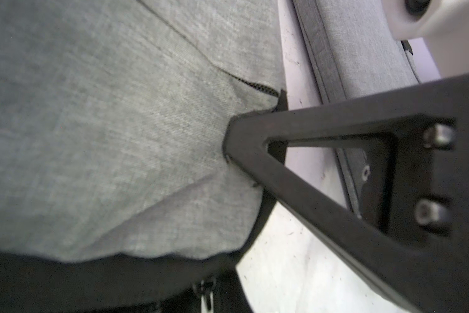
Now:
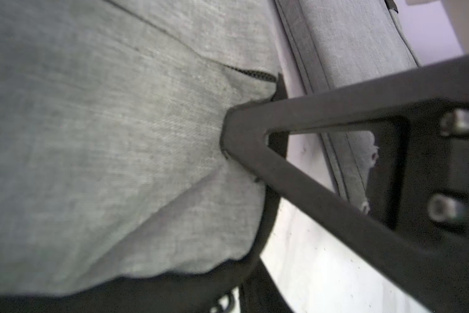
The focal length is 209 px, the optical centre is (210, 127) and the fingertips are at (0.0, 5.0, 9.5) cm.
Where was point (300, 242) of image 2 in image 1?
[318, 268]
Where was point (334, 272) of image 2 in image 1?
[350, 305]
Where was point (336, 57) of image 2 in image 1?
[360, 89]
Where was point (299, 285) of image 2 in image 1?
out of view
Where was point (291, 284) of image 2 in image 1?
[310, 312]
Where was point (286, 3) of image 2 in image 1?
[313, 34]
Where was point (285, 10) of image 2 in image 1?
[311, 40]
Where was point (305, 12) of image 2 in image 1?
[332, 45]
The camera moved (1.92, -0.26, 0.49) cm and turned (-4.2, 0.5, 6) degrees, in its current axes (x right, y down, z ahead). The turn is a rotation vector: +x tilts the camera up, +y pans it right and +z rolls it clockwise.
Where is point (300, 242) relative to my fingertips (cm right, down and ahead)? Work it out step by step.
Match in image 1: (318, 268)
Lens distortion: small
Without the rotation = (318, 268) rotated by (4.2, -0.5, -6) degrees = (324, 235)
Shift in x = 324 - 300 = 24 px
Pixels from centre = 324 - 210 = 114 px
Depth = (focal length · move right - pixels from centre · move ahead) / shift = (209 · 1.92 - 114 · 0.49) / 24 = (401.28 - 55.86) / 24 = 345.42 / 24 = 14.4 cm
Right of the camera ≈ 6.2 cm
Down from the camera ≈ 7.4 cm
Offset = (right, down, depth) - fingertips = (6.2, 7.4, 14.4) - (0.0, 5.0, 9.5) = (6.2, 2.4, 4.9) cm
Would the fingertips close on that exact spot? no
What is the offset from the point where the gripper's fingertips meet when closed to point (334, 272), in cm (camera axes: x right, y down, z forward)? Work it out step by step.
Match in image 1: (350, 305)
Lens distortion: small
Without the rotation = (350, 305) rotated by (4.2, -0.5, -6) degrees = (356, 265)
Shift in x = 356 - 334 = 22 px
Pixels from centre = 356 - 210 = 146 px
Depth = (focal length · move right - pixels from centre · move ahead) / shift = (209 · 1.92 - 146 · 0.49) / 22 = (401.28 - 71.54) / 22 = 329.74 / 22 = 15.0 cm
Right of the camera ≈ 8.9 cm
Down from the camera ≈ 9.8 cm
Offset = (right, down, depth) - fingertips = (8.9, 9.8, 15.0) - (0.0, 5.0, 9.5) = (8.9, 4.8, 5.5) cm
Would the fingertips close on that exact spot? no
